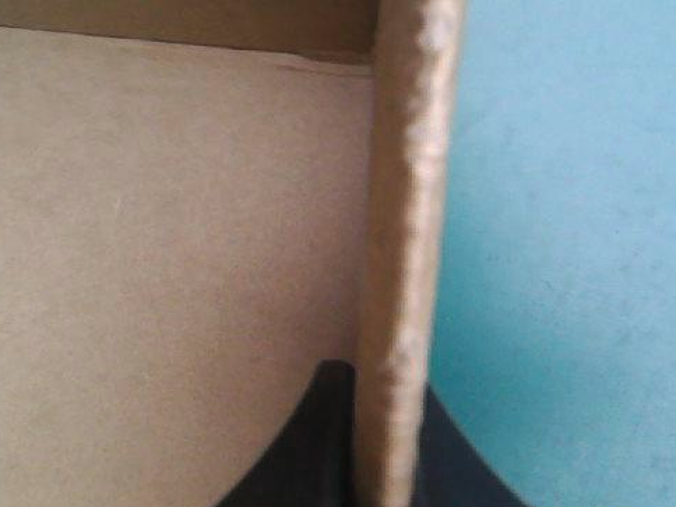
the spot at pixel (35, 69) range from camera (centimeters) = 13.5
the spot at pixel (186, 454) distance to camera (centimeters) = 14.6
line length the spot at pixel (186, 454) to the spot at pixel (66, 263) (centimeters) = 4.6
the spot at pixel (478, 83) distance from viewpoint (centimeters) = 16.1
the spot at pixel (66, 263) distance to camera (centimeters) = 14.0
